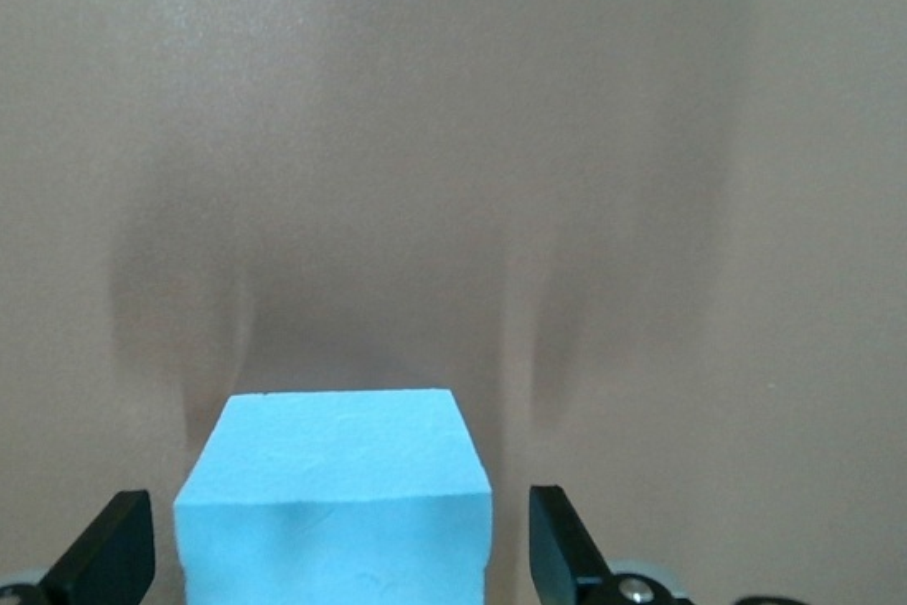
Euclidean distance to the light blue block at (333, 511) from fingertips = 5 centimetres
